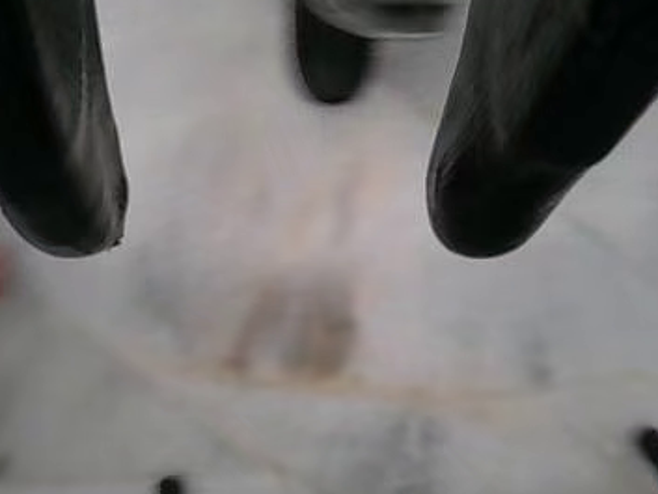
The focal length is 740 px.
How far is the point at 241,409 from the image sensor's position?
2.088 feet

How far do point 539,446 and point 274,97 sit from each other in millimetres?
374

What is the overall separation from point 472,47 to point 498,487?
0.628 metres

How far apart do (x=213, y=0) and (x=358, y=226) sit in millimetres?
218

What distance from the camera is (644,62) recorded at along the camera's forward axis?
6.5cm

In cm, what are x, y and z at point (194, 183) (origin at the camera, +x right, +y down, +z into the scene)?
(-11.2, -5.3, 61.9)

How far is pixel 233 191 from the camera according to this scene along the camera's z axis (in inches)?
24.48

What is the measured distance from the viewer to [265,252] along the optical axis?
629 millimetres

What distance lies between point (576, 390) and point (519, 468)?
0.276 feet

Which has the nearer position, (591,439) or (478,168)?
(478,168)

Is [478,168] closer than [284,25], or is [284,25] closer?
[478,168]

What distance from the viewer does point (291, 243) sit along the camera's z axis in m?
0.629

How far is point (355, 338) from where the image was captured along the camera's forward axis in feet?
2.099

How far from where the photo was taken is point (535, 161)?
7.8 cm

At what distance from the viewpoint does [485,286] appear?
64.4 centimetres

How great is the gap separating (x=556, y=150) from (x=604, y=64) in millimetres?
11

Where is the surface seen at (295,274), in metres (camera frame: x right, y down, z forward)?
(-0.029, 0.024, 0.632)

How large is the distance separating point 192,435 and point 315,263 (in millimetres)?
183

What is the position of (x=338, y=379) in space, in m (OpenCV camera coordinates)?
(0.008, 0.114, 0.641)

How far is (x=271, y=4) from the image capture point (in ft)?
1.990
